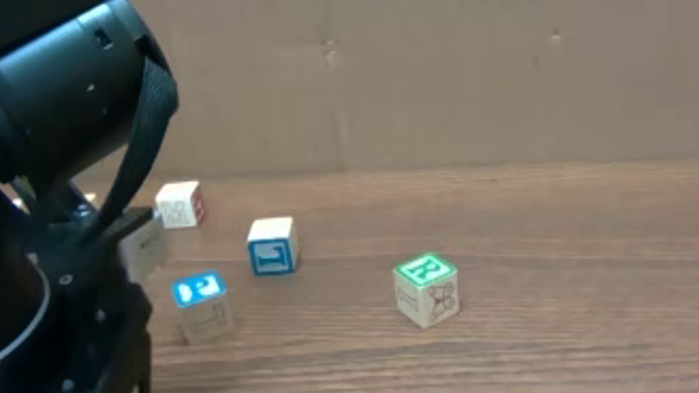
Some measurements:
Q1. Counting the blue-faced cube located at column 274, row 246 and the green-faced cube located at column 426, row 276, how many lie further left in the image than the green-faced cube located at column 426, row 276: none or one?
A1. one

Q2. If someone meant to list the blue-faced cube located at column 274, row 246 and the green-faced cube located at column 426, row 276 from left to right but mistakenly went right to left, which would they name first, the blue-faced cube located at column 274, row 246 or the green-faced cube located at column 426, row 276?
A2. the green-faced cube

